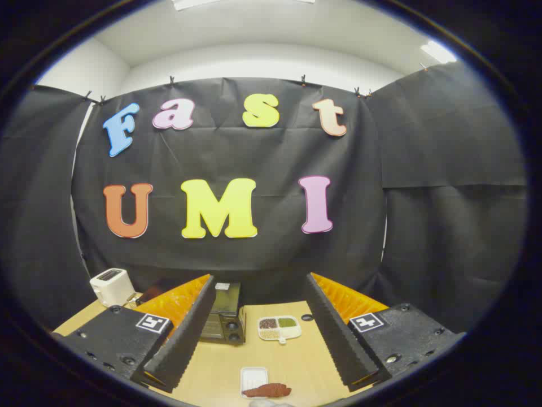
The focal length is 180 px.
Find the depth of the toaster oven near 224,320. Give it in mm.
~390 mm.
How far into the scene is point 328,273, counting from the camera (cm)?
~83.5 cm.
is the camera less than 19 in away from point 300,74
No.
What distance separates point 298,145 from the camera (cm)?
~85.5 cm.
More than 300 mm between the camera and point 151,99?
Yes.
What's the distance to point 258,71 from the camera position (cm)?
~83.6 cm.
